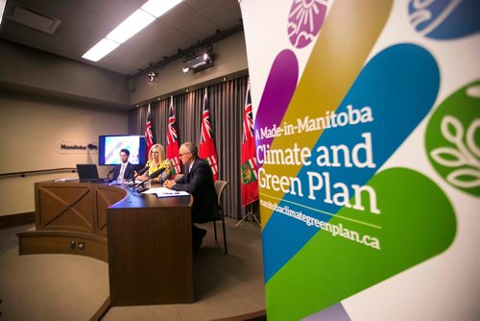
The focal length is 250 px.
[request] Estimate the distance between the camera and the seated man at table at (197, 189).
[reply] ~2.63 meters
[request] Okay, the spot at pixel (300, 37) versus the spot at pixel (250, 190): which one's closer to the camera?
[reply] The spot at pixel (300, 37)
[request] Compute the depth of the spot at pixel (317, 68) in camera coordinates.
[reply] ~1.17 meters
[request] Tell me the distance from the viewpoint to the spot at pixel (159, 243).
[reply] ~2.04 meters
